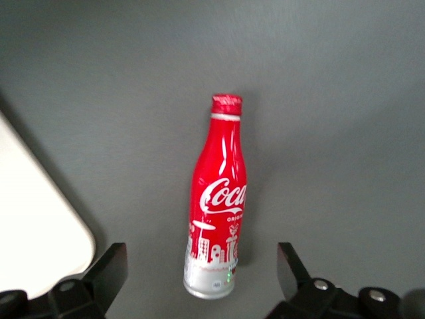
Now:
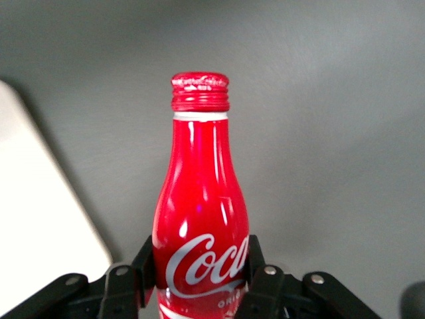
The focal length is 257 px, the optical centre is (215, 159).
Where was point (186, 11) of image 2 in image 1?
out of view
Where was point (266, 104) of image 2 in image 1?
[233, 40]
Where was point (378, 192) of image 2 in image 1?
[376, 127]
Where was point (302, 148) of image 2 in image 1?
[282, 87]
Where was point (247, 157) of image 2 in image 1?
hidden
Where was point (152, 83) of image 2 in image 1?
[99, 35]
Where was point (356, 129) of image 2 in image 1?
[342, 56]
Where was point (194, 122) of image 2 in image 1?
moved
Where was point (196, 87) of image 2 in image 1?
moved
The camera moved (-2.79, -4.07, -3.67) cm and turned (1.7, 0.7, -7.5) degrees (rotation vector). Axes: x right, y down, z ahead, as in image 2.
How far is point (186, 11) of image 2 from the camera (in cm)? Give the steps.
In image 1: out of view, so can't triangulate
Depth ≈ 26.9 cm
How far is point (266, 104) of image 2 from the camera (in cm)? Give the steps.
In image 1: (233, 40)
Lens distortion: small
Corrected for the turn = (233, 40) rotated by (-1.7, -0.7, 7.5) degrees = (244, 52)
Shift in y = 52 - 104 = -52 px
Pixels from centre = 52 - 159 = -107 px
Depth = (focal length × move down - pixels from centre × move ahead) / shift = (257 × (-4.07) - (-107) × (-3.67)) / (-52) = (-1045.99 - 392.69) / (-52) = -1438.68 / (-52) = 27.7 cm
